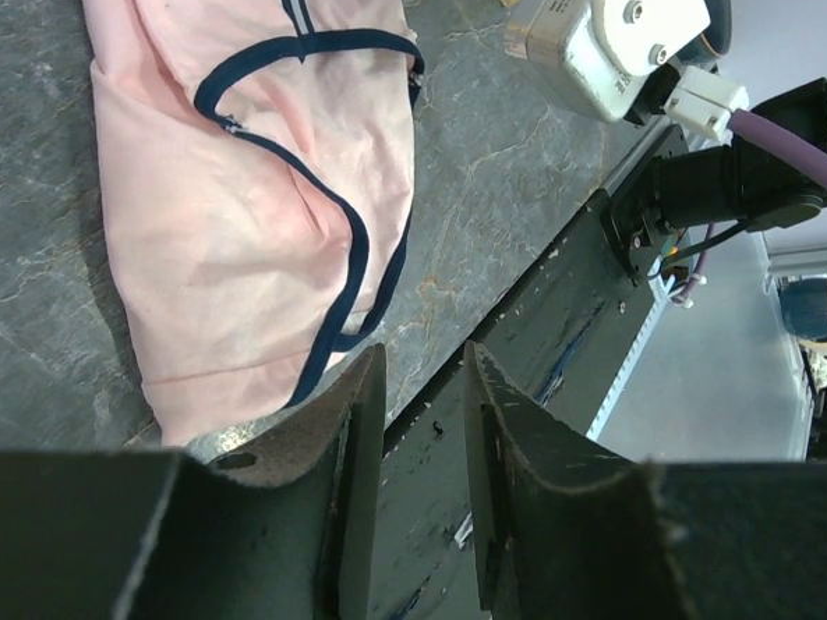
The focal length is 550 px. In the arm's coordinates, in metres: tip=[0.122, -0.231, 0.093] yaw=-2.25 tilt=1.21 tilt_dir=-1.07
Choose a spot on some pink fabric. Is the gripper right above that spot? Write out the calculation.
Pink fabric: pixel (228, 247)
Where the gripper would land: (285, 362)
Error right in the picture ≈ -0.022 m
Error up in the picture ≈ 0.041 m
Picture right, in the arm's axes = (cos(yaw), sin(yaw)) = (cos(-2.25), sin(-2.25)) = (-0.628, -0.778)
Picture up, in the arm's axes = (-sin(yaw), cos(yaw)) = (0.778, -0.628)
Move = error right × picture right + error up × picture up = -0.022 × (-0.628, -0.778) + 0.041 × (0.778, -0.628) = (0.046, -0.009) m
Target = tip + move = (0.122, -0.231) + (0.046, -0.009) = (0.168, -0.240) m
Length of the move = √(0.046² + (-0.009)²) = 0.047 m
Lined up (within 0.02 m)? 0.047 ≥ 0.02, so no
